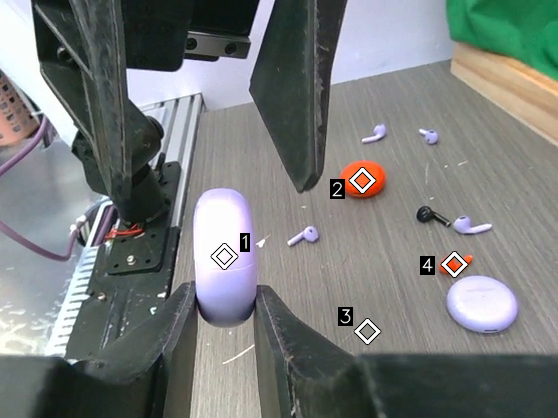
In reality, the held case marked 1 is 2 centimeters wide.
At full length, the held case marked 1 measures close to 5 centimeters.
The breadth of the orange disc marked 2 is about 5 centimeters.
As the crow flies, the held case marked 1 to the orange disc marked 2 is 35 centimeters.
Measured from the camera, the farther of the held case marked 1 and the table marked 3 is the table.
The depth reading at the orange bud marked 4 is 35 centimeters.
